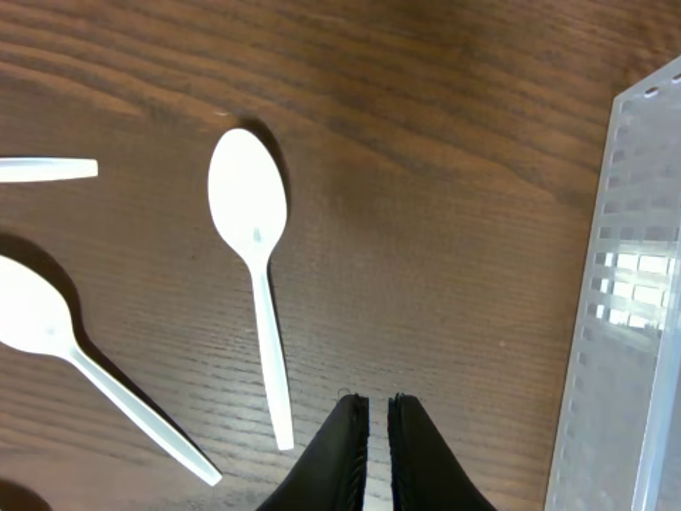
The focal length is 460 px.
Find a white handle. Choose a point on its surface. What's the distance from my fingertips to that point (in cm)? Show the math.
Where the fingertips would meet: at (370, 419), depth ≈ 9.5 cm
White handle: at (267, 328), depth ≈ 24.4 cm
Forward = object depth - fingertip depth = 24.4 - 9.5 = 14.9 cm
Right of the fingertips ≈ -5.6 cm
Down from the fingertips ≈ 0.4 cm
Total distance = √(forward² + right² + down²) = √(14.9² + (-5.6)² + 0.4²) = 15.9 cm
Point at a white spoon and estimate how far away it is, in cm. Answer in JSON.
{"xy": [12, 303], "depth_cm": 22.4}
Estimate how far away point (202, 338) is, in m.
0.242
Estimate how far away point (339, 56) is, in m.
0.239
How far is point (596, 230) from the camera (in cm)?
25.0
